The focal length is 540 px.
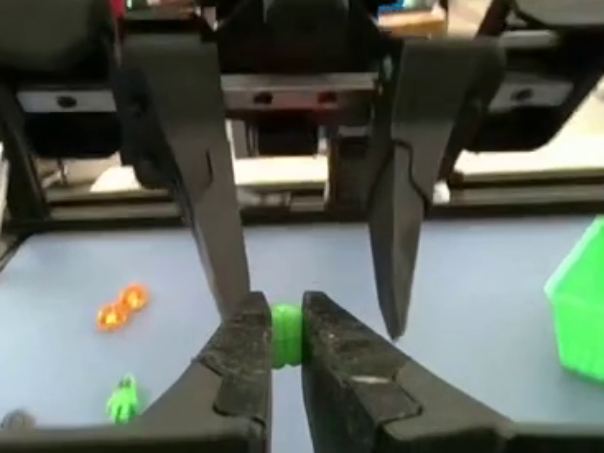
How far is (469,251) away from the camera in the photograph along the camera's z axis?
481 mm

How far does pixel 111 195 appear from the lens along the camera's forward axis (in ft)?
1.941

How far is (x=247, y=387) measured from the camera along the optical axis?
6.6 cm

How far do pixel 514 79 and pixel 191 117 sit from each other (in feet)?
0.341

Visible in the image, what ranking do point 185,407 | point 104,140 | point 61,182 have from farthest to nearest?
point 61,182 → point 104,140 → point 185,407

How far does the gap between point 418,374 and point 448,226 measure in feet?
1.517

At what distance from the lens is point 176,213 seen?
1.799 feet

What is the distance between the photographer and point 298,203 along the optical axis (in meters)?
0.546

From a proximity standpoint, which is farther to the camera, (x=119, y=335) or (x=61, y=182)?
(x=61, y=182)

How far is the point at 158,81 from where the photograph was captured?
0.142 metres

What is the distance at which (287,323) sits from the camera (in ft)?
0.323

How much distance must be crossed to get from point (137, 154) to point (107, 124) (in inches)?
1.13

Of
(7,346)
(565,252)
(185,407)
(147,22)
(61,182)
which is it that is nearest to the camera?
(185,407)

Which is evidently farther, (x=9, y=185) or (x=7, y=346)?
(x=9, y=185)

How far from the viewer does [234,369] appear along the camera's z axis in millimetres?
71

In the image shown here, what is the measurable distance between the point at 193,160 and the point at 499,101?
0.350 feet

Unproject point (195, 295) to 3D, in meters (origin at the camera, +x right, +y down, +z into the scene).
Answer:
(-0.092, 0.058, 0.445)

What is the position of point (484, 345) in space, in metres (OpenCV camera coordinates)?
(0.120, 0.079, 0.375)

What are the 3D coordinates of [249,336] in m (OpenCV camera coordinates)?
(-0.008, 0.017, 0.082)

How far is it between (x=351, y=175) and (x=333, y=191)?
31mm

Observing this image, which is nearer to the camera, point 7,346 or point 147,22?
point 147,22

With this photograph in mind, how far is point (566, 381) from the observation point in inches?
13.53

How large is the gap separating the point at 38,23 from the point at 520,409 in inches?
12.43
